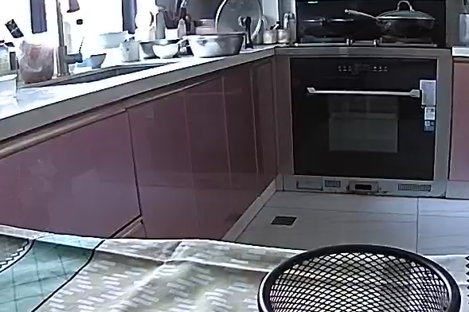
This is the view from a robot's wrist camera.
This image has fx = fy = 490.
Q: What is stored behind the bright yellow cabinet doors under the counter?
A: The cabinet doors under the counter are not yellow but a dark pinkish red, and they are closed, so their contents can't be seen.
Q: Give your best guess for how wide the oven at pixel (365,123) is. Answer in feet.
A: My estimate is 2.7 ft.
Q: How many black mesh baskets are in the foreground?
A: There is one black mesh basket in the foreground.
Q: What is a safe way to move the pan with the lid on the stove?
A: Check whether it is hot first, then hold it firmly by its handle and keep it level so the lid doesn't slide off.
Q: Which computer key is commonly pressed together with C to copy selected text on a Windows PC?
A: The Ctrl key
